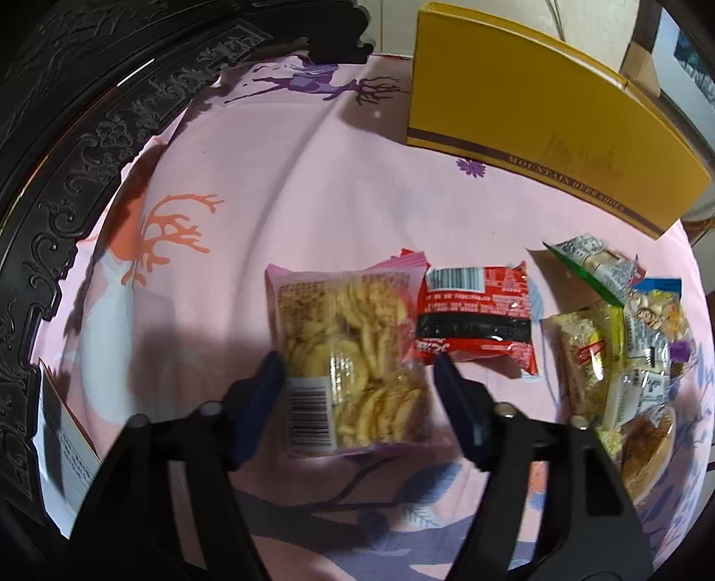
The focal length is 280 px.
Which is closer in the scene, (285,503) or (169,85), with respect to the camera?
(285,503)

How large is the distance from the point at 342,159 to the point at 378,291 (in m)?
0.13

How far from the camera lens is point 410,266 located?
13.8 centimetres

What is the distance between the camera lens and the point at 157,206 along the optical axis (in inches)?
6.58

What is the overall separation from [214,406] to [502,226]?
0.20m

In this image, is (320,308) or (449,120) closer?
(320,308)

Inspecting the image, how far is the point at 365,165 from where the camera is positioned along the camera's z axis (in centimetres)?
20.1

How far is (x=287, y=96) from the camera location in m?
0.27

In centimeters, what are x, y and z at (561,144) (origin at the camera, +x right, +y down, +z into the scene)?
(16.4, -11.2, 15.3)

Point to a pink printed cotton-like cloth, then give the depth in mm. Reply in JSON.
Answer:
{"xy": [340, 201], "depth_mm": 184}

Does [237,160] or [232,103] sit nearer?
[237,160]

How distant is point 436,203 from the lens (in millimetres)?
183

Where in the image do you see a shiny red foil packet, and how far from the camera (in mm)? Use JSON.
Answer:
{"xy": [478, 317], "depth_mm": 119}

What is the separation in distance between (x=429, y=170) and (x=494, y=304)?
0.13m

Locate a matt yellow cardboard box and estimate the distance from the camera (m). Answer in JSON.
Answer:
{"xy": [527, 112], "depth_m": 0.144}

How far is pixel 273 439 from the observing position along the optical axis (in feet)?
0.39

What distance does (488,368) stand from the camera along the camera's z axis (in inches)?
5.20

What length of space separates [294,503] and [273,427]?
0.04m

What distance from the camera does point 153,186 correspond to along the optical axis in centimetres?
18.1

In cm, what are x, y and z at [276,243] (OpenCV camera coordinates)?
(-5.1, -2.6, 16.7)
